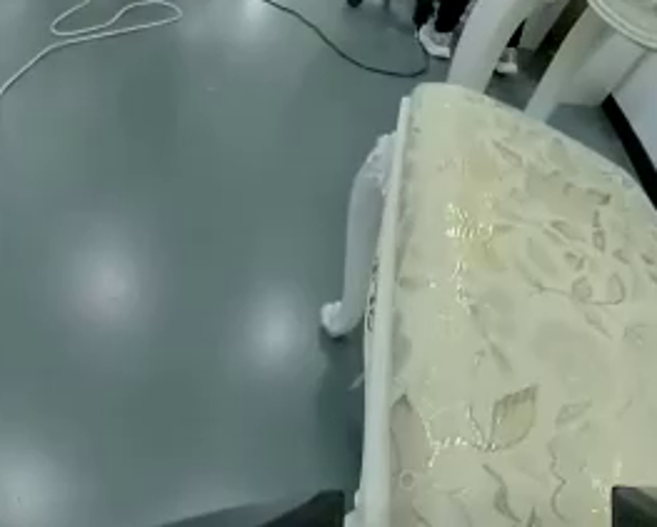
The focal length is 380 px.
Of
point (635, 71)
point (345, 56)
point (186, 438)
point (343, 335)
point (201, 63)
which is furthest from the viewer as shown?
point (635, 71)

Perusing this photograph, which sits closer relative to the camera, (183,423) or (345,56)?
(183,423)

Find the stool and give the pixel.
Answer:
[530, 395]

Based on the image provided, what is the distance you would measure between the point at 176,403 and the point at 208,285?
178 millimetres

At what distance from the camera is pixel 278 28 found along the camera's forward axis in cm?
121.0

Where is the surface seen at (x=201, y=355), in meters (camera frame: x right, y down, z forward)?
(-0.176, 0.119, 0.538)

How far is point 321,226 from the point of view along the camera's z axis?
0.714m

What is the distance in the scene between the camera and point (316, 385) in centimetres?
53.0

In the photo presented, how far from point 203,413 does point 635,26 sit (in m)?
0.701

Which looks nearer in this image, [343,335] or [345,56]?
[343,335]

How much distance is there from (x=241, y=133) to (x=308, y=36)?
60.8 cm

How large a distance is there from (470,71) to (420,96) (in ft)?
1.160

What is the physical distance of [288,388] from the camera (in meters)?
0.523

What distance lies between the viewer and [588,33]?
1.708 feet

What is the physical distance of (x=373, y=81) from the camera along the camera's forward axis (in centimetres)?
112.3

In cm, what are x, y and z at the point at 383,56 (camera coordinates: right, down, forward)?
(14.1, -71.2, 126.0)

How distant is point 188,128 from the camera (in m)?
0.819

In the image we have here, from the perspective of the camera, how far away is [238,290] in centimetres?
60.9
